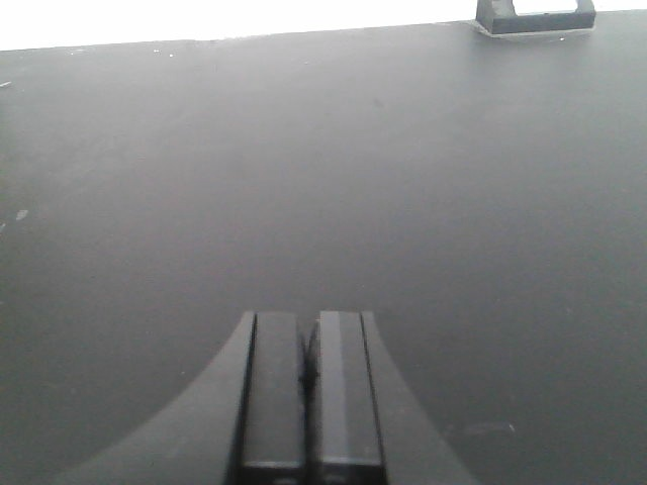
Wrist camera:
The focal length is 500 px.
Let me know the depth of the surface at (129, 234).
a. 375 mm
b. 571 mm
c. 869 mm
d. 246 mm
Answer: a
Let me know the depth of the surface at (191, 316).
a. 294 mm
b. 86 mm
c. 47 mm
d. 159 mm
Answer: a
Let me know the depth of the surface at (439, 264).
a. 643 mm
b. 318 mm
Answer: b
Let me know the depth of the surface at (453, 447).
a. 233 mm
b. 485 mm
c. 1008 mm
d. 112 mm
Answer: a
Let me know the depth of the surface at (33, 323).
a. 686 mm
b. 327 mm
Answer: b
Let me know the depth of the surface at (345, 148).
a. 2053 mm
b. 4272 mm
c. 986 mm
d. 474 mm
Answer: d
